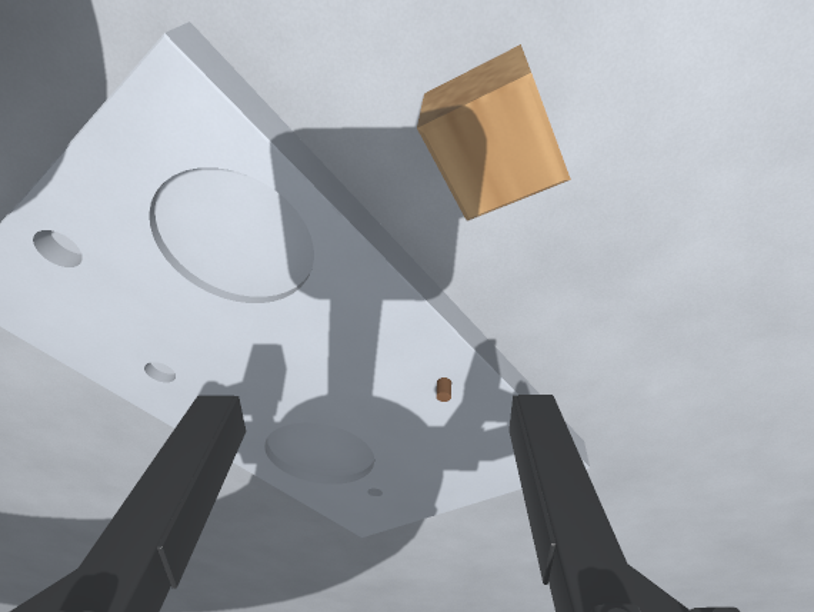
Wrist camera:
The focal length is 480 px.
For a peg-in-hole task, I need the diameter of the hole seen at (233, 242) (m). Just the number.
0.048
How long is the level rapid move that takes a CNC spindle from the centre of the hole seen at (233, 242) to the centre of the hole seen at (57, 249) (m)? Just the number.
0.056
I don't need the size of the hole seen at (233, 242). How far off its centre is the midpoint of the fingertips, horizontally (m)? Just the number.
0.051
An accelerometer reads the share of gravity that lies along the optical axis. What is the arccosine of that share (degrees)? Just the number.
42
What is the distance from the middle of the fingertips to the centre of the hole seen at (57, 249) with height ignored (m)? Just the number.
0.105
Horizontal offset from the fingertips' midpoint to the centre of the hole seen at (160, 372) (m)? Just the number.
0.102
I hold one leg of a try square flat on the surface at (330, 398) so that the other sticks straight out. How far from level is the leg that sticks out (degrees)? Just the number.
90
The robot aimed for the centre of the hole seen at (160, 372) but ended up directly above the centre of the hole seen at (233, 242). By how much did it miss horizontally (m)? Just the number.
0.075
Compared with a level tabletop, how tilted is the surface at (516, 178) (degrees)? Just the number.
0
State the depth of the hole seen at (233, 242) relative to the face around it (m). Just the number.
0.003
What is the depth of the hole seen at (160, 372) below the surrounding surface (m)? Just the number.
0.004
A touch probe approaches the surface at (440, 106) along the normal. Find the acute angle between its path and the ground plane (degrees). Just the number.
0
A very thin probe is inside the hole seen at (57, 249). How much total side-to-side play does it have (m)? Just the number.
0.014
